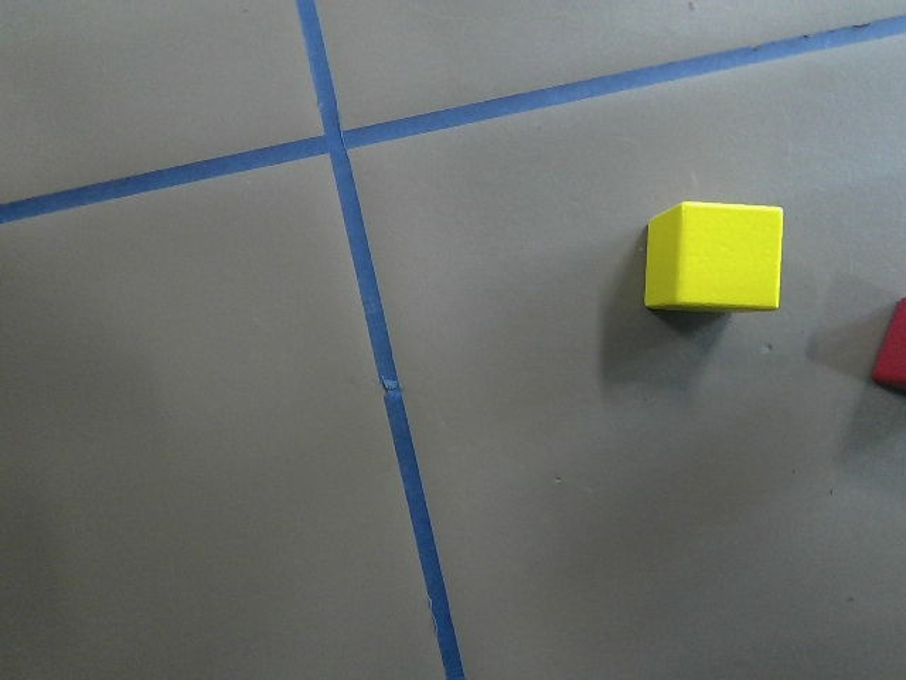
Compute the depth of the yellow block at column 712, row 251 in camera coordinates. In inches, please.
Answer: 12 inches
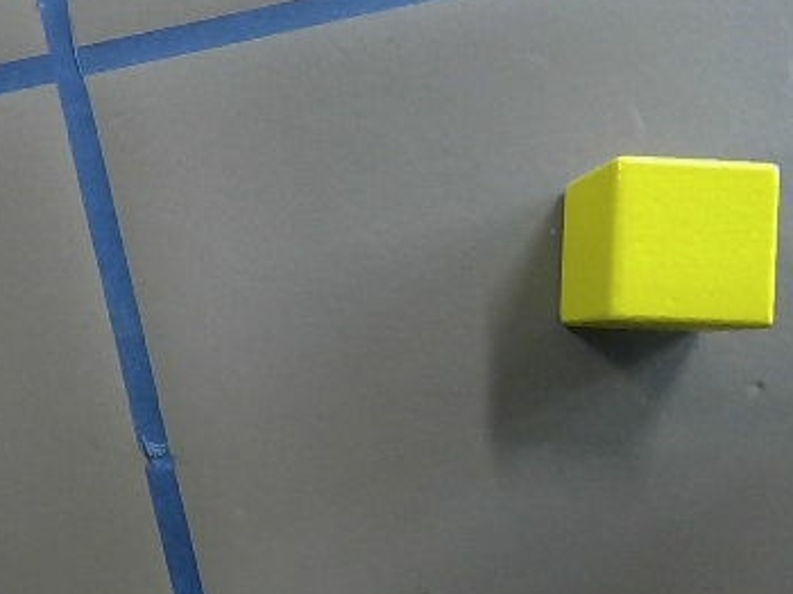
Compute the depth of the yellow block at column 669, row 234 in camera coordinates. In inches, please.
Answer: 12 inches
